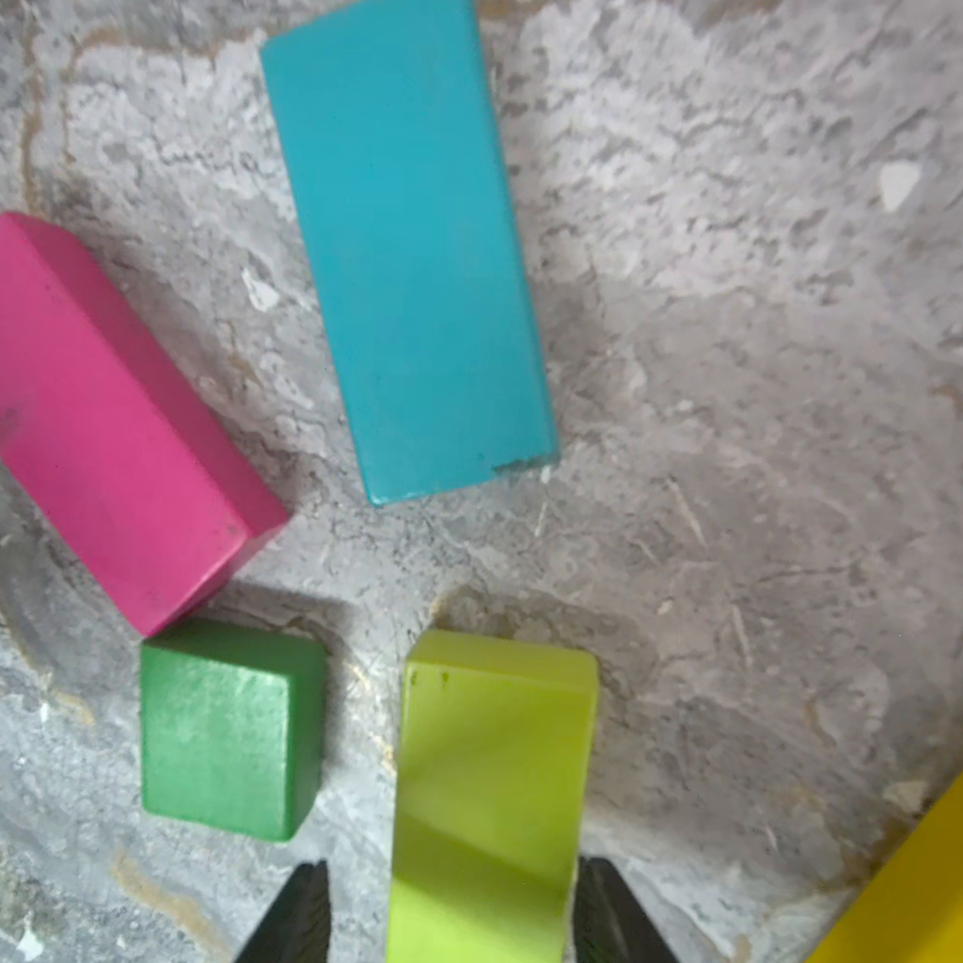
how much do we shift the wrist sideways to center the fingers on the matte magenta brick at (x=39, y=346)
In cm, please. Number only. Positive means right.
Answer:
-6.7
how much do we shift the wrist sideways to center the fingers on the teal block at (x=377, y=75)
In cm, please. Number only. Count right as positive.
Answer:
-1.2
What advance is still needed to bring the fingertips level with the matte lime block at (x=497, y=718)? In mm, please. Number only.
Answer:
10
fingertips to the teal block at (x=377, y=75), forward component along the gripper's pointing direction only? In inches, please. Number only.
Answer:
1.5
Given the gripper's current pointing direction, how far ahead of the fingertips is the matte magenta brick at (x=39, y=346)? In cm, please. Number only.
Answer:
3.9
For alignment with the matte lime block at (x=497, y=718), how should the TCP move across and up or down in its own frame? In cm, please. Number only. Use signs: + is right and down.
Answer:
0.5, -2.4
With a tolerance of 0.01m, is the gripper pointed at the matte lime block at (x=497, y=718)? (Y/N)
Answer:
N.
